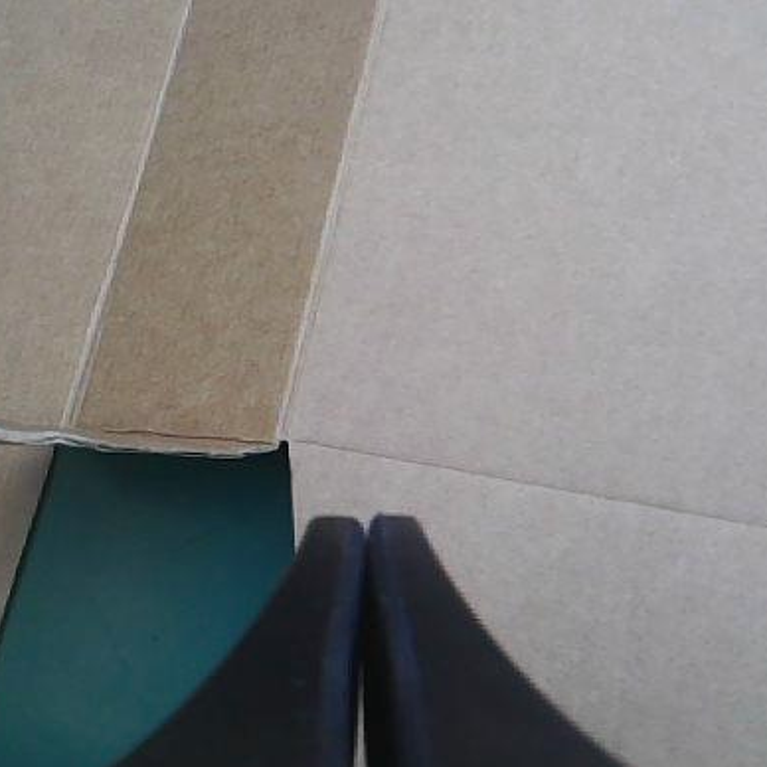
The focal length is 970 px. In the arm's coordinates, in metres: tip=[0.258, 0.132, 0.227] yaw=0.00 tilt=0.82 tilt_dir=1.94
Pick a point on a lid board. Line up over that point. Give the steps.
Lid board: pixel (611, 200)
Spot straight below the gripper: (555, 665)
Gap right in the picture ≈ 0.024 m
Gap up in the picture ≈ 0.127 m
Picture right, in the arm's axes = (cos(yaw), sin(yaw)) = (cos(0.00), sin(0.00)) = (1.000, 0.000)
Picture up, in the arm's axes = (-sin(yaw), cos(yaw)) = (0.000, 1.000)
Move = gap right * picture right + gap up * picture up = 0.024 * (1.000, 0.000) + 0.127 * (0.000, 1.000) = (0.024, 0.127) m
Goal = tip + move = (0.258, 0.132) + (0.024, 0.127) = (0.282, 0.259) m
Length of the move = sqrt(0.024^2 + 0.127^2) = 0.129 m
Lined up already (within 0.02 m)? 0.129 >= 0.02, so no
